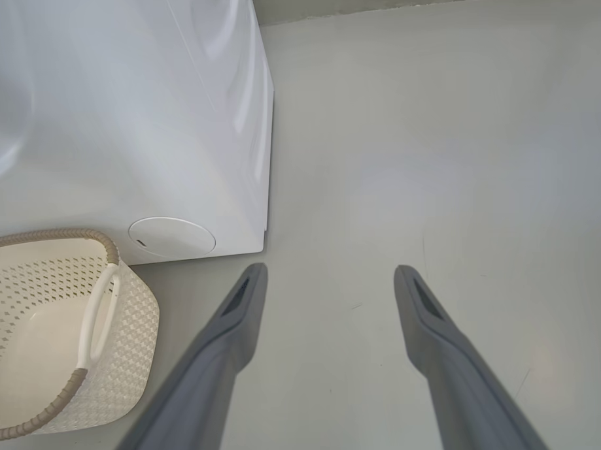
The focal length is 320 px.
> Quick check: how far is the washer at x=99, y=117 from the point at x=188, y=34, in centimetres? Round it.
10 centimeters.
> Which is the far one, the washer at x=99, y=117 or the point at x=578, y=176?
The point at x=578, y=176.
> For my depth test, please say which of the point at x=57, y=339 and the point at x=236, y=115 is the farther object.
The point at x=57, y=339.
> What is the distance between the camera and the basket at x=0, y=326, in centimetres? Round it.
48 centimeters.
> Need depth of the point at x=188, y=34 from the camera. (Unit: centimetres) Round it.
28 centimeters.
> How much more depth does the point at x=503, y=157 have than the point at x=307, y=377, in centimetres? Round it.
12 centimeters.
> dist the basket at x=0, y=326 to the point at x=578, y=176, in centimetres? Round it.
89 centimeters.
